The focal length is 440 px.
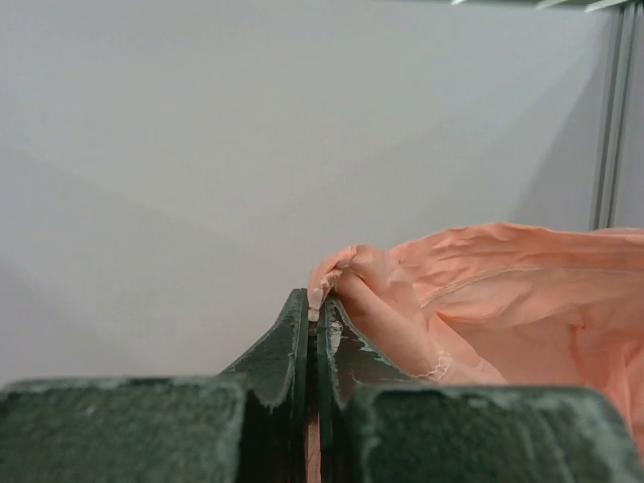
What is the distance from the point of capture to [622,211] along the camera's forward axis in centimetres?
81.8

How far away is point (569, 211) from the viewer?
2.711ft

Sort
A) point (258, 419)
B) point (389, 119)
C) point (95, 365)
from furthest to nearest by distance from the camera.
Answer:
point (389, 119) > point (95, 365) > point (258, 419)

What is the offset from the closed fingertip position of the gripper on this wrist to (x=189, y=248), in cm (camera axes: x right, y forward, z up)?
(-17.7, 44.0, 1.0)

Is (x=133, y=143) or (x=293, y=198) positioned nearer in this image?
(x=133, y=143)

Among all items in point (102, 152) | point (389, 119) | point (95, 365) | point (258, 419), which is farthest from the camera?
point (389, 119)

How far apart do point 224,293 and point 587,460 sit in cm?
61.5

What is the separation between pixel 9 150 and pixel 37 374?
0.282 m

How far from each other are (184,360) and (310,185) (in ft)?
1.016

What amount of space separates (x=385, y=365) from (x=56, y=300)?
1.893ft

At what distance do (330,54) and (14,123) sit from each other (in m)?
0.400

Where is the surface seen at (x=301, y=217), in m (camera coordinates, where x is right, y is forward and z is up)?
(-0.030, 0.637, 0.034)

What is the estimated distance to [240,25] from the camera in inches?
22.01

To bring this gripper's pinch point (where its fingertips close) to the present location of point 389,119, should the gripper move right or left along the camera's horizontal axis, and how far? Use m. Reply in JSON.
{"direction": "right", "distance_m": 0.104}

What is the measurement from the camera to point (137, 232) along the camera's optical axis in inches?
22.06

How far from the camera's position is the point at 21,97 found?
48.6 centimetres

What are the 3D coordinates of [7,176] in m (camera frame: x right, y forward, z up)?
(-0.362, 0.495, 0.075)

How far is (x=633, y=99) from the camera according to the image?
775 millimetres

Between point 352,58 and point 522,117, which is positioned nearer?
point 352,58

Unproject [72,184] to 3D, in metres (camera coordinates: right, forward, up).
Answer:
(-0.301, 0.521, 0.068)

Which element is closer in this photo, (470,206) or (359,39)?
(359,39)

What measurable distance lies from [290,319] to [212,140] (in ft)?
1.646

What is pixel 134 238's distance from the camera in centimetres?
56.1

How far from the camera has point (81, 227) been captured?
0.534m

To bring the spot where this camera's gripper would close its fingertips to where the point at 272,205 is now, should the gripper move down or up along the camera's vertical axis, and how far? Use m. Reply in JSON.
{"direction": "up", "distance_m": 0.070}

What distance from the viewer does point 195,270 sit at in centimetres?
59.8

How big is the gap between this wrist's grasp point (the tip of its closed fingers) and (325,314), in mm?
32
